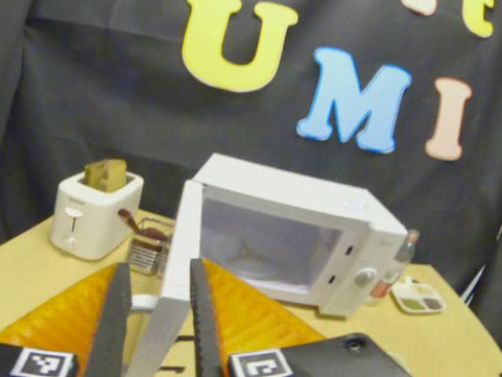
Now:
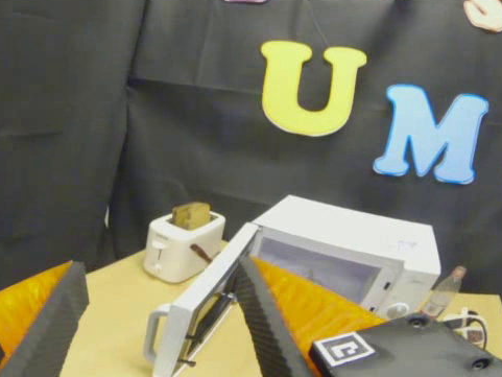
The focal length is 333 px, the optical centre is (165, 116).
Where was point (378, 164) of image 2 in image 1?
[301, 126]
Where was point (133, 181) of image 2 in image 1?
[24, 136]
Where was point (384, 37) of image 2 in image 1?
[316, 1]
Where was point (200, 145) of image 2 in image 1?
[105, 97]
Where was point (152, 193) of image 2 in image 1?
[47, 151]
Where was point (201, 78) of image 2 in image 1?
[113, 22]
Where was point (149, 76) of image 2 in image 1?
[54, 15]
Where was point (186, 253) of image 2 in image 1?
[108, 221]
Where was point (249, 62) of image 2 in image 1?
[171, 9]
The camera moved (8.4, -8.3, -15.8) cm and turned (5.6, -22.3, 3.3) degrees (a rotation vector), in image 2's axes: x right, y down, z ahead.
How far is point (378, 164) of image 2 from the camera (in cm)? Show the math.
Same point in image 1: (301, 126)
Lens distortion: too large to triangulate
Depth by eye ≈ 86.1 cm
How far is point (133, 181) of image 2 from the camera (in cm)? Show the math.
Same point in image 1: (24, 136)
Lens distortion: too large to triangulate
Depth by eye ≈ 123.1 cm
